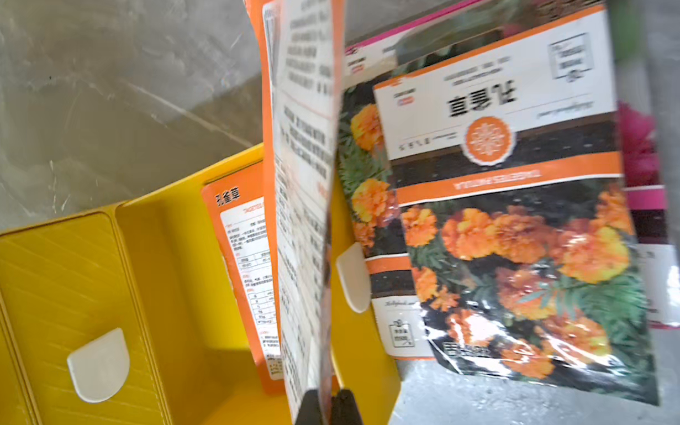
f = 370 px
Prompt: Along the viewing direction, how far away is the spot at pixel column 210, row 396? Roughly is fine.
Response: 34 cm

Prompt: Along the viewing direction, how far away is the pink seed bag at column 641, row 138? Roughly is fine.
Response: 19 cm

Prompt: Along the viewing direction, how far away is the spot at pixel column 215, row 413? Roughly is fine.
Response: 32 cm

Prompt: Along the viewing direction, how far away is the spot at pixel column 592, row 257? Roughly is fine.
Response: 20 cm

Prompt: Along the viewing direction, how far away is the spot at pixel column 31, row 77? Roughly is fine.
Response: 40 cm

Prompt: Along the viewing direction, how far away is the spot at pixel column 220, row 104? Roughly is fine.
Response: 29 cm

